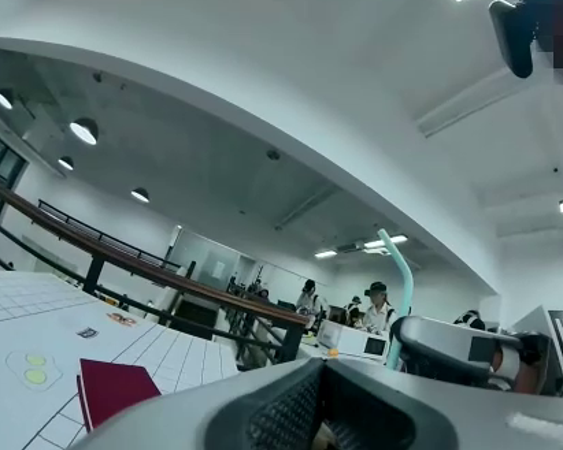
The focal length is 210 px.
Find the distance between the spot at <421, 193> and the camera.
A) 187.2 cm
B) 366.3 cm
A)
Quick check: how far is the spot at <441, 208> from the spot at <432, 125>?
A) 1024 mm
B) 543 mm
A)
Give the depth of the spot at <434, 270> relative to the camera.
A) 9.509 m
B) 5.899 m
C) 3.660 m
C)
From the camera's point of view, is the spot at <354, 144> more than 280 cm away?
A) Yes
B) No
B)
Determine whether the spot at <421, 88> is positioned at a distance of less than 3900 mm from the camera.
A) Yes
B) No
A)
